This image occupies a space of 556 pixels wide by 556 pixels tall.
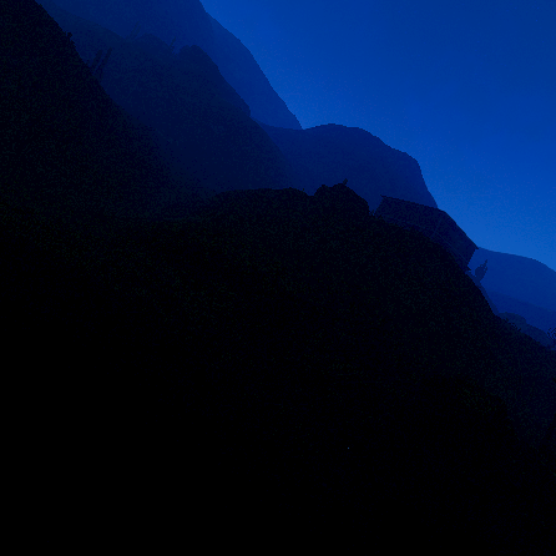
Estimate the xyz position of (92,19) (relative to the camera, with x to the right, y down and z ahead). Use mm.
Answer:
(-32280, -45588, 68621)

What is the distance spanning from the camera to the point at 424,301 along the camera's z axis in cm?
2222

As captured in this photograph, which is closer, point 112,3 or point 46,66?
point 46,66

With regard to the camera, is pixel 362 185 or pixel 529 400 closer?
pixel 529 400

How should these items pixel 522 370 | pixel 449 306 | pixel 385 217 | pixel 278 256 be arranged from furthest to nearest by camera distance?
1. pixel 385 217
2. pixel 522 370
3. pixel 449 306
4. pixel 278 256

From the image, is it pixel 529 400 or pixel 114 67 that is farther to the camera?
pixel 114 67

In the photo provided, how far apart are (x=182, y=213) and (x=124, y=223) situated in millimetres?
9110

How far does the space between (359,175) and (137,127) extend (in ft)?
160

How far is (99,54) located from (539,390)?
46.8 m

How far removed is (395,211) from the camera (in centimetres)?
4364

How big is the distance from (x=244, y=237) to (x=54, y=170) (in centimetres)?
1104

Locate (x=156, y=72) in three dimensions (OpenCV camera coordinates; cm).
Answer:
(-1678, -2874, 5453)

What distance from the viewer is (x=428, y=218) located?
40.6 meters

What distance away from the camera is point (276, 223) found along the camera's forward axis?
24618mm

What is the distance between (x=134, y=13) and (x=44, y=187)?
72324 millimetres

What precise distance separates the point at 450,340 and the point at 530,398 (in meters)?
7.64

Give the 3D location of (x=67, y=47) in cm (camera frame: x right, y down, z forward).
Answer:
(-1384, -1534, 2616)

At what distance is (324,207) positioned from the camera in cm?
2728

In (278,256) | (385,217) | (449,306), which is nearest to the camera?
(278,256)

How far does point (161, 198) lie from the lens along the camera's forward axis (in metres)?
32.9

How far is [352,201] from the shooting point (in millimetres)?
30589

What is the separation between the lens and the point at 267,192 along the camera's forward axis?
2970 cm

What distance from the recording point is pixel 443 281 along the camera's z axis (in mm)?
23367
